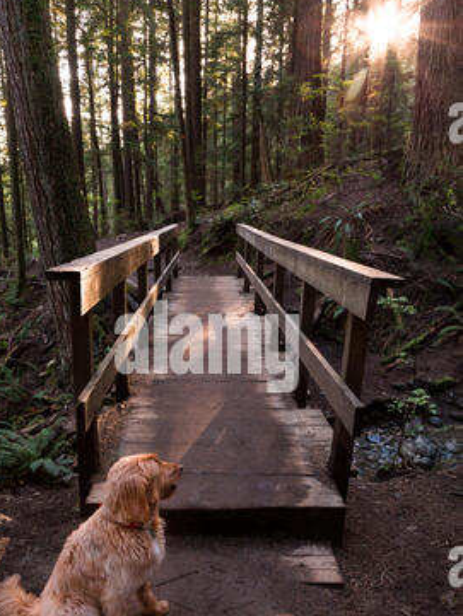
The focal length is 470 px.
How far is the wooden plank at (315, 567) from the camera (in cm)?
269.9
